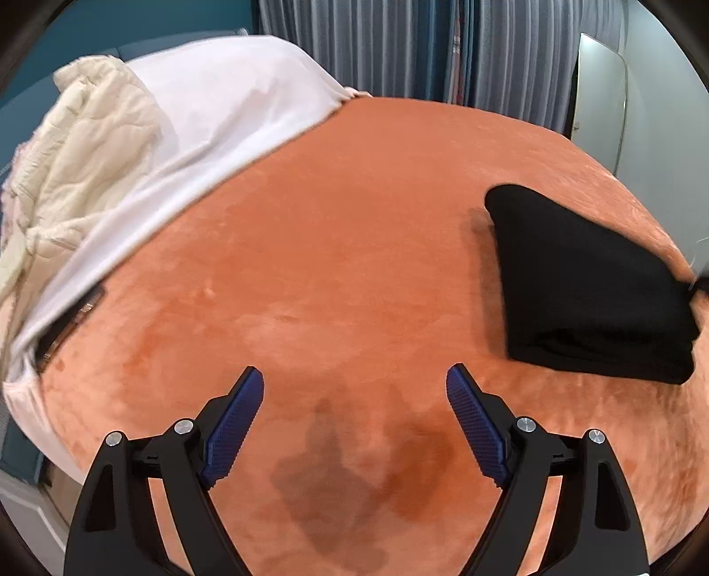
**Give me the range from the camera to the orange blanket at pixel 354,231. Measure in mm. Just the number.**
309

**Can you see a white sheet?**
yes

